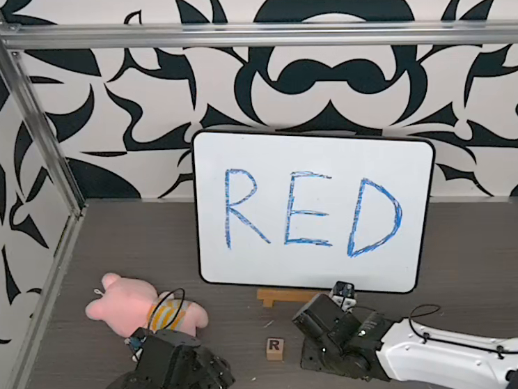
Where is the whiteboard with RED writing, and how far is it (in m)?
(274, 210), 0.955 m
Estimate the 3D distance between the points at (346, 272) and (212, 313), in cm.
27.4
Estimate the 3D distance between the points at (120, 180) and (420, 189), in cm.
69.9
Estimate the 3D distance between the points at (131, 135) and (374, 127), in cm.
52.2
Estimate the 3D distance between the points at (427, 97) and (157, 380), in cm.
78.6
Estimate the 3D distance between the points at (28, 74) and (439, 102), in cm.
81.1
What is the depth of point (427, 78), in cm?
104.3
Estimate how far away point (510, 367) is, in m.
0.523
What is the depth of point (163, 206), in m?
1.248
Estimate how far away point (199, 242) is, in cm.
98.6
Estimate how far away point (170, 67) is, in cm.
100.6
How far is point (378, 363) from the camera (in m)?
0.648
